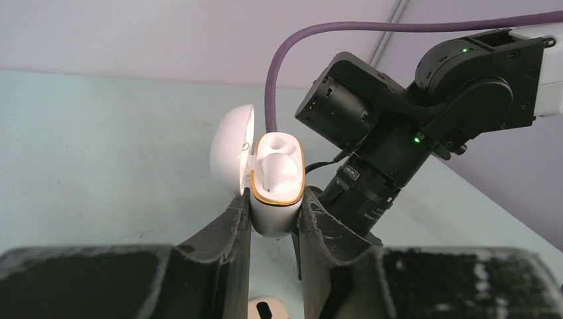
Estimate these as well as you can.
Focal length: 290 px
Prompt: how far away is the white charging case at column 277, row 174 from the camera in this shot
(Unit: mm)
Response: 114 millimetres

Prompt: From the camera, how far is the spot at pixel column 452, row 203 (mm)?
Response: 601 millimetres

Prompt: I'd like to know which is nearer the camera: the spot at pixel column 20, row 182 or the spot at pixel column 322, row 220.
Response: the spot at pixel column 322, row 220

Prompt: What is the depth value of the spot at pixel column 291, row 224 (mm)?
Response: 122 millimetres

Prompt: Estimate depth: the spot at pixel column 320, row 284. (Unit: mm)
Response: 69 millimetres

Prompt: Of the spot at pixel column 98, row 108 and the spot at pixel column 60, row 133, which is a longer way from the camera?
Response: the spot at pixel column 98, row 108

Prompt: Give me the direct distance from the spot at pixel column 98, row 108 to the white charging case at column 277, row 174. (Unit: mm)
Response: 483 millimetres

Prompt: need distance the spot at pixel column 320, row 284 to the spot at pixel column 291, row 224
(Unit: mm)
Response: 53 millimetres

